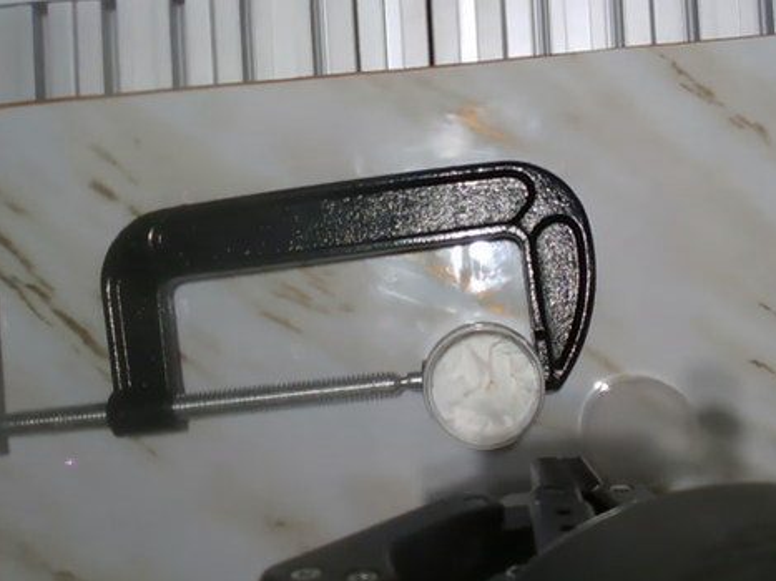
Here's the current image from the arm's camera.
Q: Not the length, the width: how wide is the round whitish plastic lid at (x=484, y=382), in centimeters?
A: 6.5 cm.
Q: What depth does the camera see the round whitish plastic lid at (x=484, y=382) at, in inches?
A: 16.0 in.
